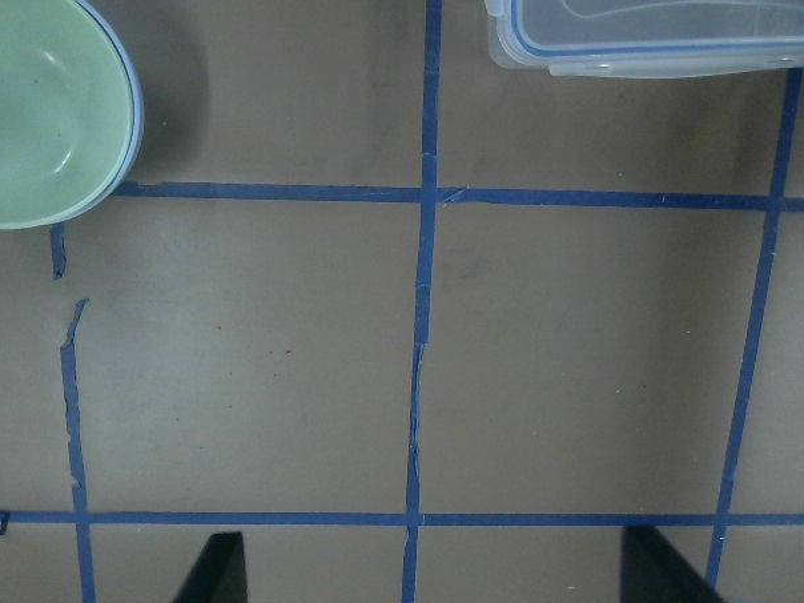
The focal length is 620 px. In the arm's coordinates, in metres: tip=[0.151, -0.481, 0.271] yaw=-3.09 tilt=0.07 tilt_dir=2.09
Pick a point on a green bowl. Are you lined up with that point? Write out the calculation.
Green bowl: pixel (44, 116)
Going straight down, the gripper lands at: (388, 334)
Offset right in the picture ≈ -0.216 m
Offset up in the picture ≈ 0.151 m
Picture right, in the arm's axes = (cos(yaw), sin(yaw)) = (cos(-3.09), sin(-3.09)) = (-0.999, -0.052)
Picture up, in the arm's axes = (-sin(yaw), cos(yaw)) = (0.052, -0.999)
Move = offset right × picture right + offset up × picture up = -0.216 × (-0.999, -0.052) + 0.151 × (0.052, -0.999) = (0.224, -0.140) m
Target = tip + move = (0.151, -0.481) + (0.224, -0.140) = (0.375, -0.621) m
Distance to move = √(0.224² + (-0.140)²) = 0.264 m
Lined up (within 0.02 m)? 0.264 ≥ 0.02, so no
